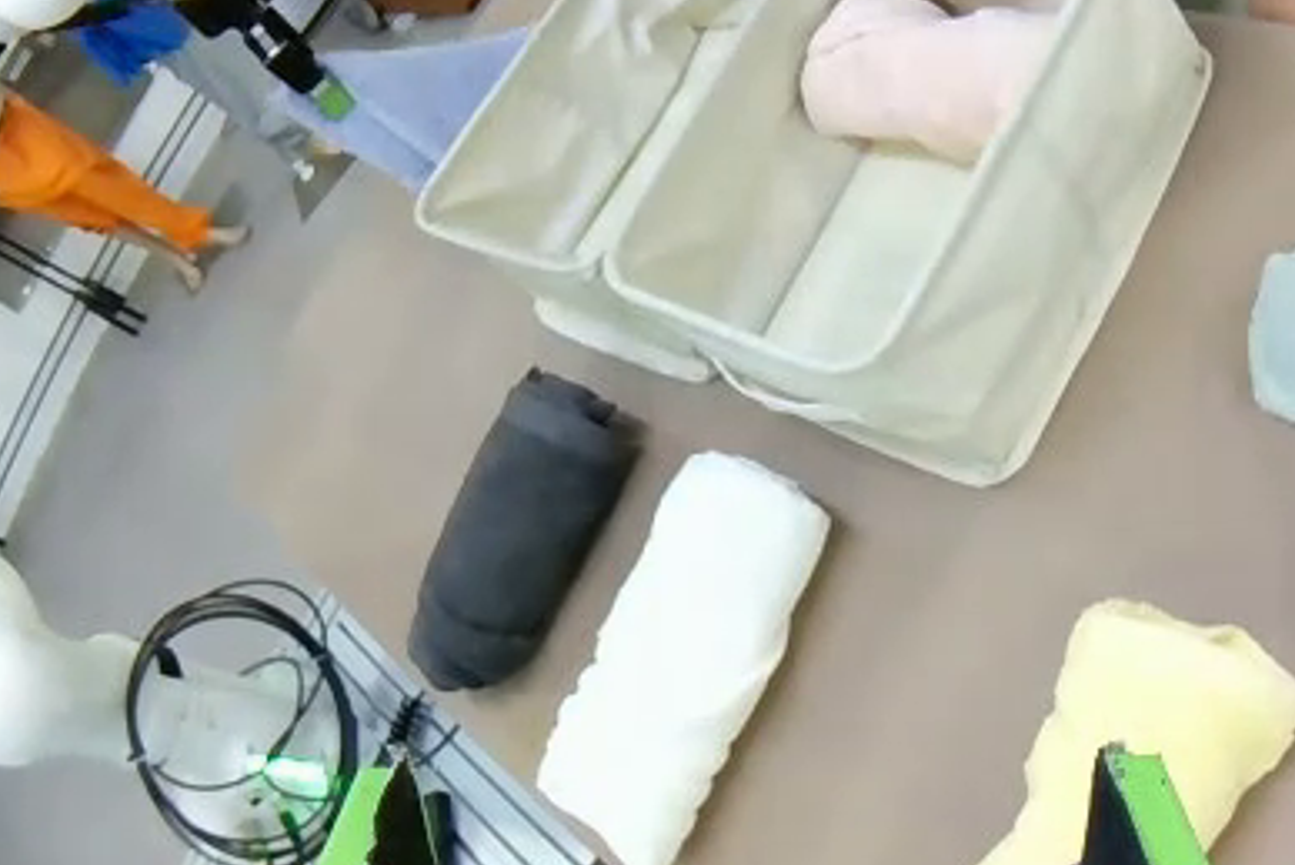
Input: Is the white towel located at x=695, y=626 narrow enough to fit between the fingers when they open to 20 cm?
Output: Yes
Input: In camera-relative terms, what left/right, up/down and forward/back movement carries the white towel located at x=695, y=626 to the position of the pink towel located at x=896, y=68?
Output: Right: 10.5 cm, up: 29.2 cm, forward: 1.8 cm
